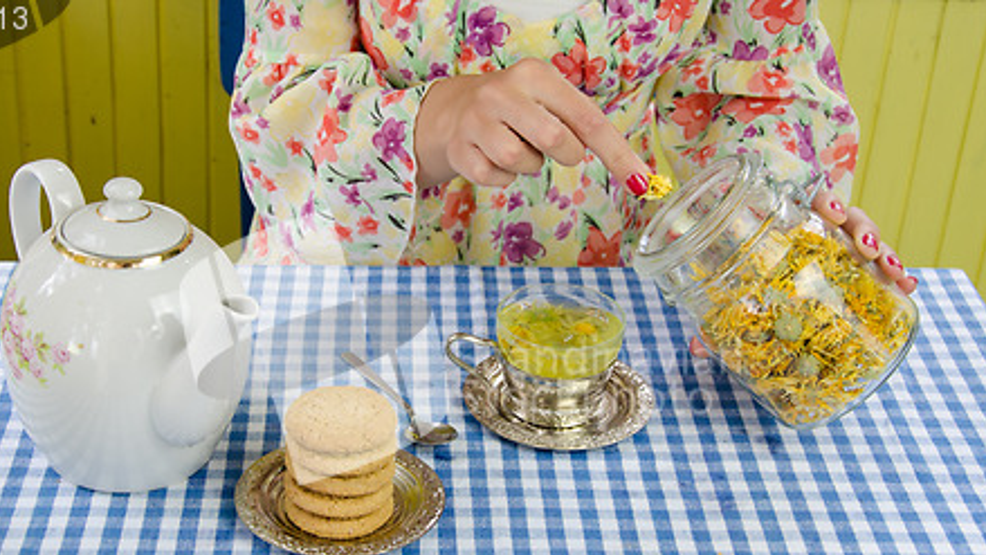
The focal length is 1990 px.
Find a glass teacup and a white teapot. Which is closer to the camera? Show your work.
Glass teacup: at (553, 353), depth ≈ 121.9 cm
White teapot: at (120, 333), depth ≈ 108.3 cm
Compare the depths: 108.3 < 121.9
Closer: white teapot
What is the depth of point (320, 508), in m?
1.117
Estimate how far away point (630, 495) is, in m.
1.183
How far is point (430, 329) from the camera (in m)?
1.364
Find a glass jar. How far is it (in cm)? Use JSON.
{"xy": [778, 290], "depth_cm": 118.8}
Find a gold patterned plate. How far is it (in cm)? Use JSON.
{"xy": [382, 540], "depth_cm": 112.0}
